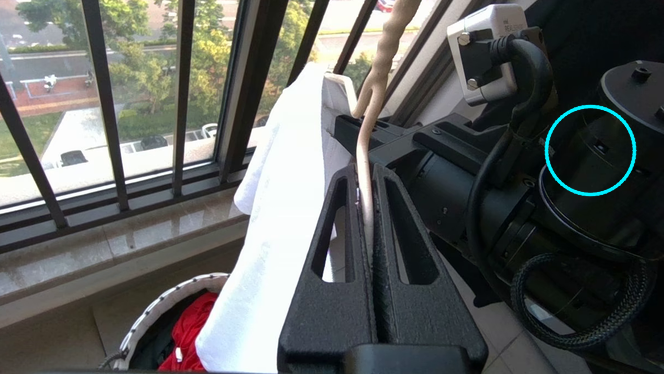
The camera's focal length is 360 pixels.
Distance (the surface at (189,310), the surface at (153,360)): 0.094 m
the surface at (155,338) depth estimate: 0.613 m
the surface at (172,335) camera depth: 0.609 m
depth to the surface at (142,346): 0.601 m
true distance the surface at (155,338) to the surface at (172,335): 0.032 m
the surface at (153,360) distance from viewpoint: 0.593 m
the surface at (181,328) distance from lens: 0.610 m
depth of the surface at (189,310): 0.630 m
